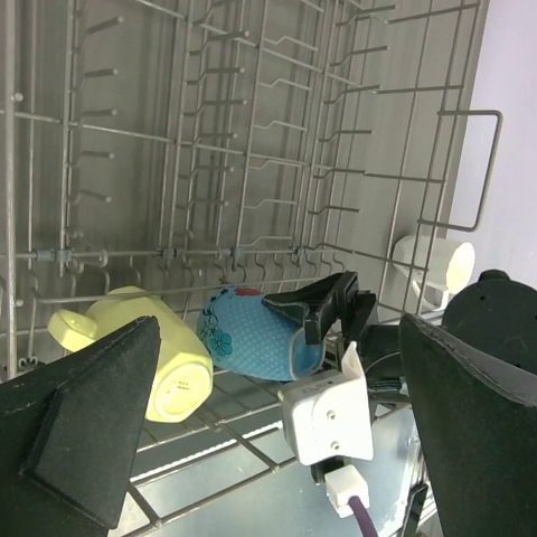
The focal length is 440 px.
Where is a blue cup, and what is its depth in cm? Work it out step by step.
Location: (253, 341)
Endpoints: (233, 371), (280, 314)
Apparent size = sqrt((280 - 233)**2 + (371 - 314)**2) = 74 px
True size ~ 6.9 cm
Depth = focal length * true size / apparent size = 440 * 6.9 / 74 = 41.0 cm
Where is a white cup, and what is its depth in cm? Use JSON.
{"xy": [452, 262], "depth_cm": 66.9}
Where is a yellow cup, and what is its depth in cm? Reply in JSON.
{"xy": [184, 375], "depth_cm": 32.4}
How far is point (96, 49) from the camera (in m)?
0.377
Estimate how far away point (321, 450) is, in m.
0.241
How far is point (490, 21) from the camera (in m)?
0.821
